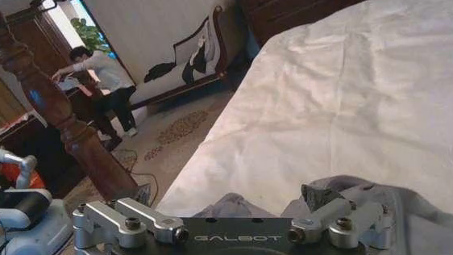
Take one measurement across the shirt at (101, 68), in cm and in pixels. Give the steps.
True size ≈ 55.8 cm
Endpoints: (86, 59), (127, 86)
Size in the image = √((127 − 86)² + (86 − 59)²) = 49 px
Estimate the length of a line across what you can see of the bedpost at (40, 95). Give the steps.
True size ≈ 7.4 cm
Endpoints: (31, 103), (55, 84)
Size in the image = √((55 − 31)² + (103 − 84)²) = 31 px
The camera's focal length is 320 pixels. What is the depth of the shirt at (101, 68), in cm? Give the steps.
Depth = focal length × true size ÷ size in the image = 320 × 55.8 ÷ 49 = 364.4 cm
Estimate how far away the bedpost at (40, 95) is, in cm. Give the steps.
Depth = focal length × true size ÷ size in the image = 320 × 7.4 ÷ 31 = 76.4 cm
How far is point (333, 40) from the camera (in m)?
1.15
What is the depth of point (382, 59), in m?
0.84
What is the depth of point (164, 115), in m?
3.83
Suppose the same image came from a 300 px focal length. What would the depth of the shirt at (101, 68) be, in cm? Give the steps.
Depth = focal length × true size ÷ size in the image = 300 × 55.8 ÷ 49 = 341.6 cm
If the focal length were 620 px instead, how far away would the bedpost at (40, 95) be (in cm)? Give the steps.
Depth = focal length × true size ÷ size in the image = 620 × 7.4 ÷ 31 = 148.0 cm
